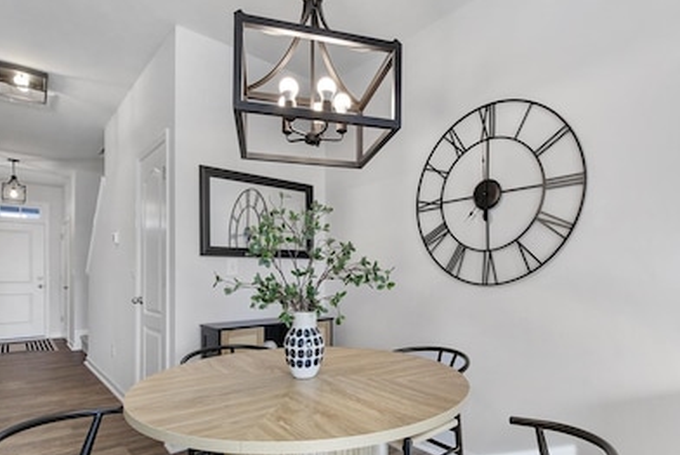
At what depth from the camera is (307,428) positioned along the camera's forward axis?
0.99 metres

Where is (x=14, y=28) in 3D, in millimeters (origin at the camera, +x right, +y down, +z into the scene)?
(-2119, -1270, 3199)

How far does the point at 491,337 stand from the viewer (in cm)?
224

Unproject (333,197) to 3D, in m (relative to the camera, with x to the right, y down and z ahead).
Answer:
(-0.03, -0.22, 3.55)

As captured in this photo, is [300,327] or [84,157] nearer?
[300,327]

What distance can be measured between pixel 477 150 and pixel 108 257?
394cm

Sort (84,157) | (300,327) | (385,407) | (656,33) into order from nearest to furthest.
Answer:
(385,407) → (300,327) → (656,33) → (84,157)

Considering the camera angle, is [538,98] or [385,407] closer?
[385,407]

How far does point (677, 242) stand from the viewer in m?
1.63

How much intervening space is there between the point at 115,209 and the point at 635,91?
435 cm

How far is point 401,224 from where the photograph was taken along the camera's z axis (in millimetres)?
2877

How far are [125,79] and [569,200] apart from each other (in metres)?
3.58

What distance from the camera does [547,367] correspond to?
78.1 inches

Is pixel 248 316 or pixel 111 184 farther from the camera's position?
pixel 111 184

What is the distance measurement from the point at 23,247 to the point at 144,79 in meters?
5.37

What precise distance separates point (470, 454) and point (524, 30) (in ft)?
7.71

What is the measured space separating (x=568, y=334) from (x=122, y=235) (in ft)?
12.5

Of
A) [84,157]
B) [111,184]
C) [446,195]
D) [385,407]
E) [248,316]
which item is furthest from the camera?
[84,157]

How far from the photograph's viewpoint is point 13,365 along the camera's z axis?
5.19m

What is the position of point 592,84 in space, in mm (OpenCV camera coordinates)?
(1182, -650, 1977)

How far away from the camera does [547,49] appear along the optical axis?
2.18 metres

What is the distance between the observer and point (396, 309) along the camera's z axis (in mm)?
2881

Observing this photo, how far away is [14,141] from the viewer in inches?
220
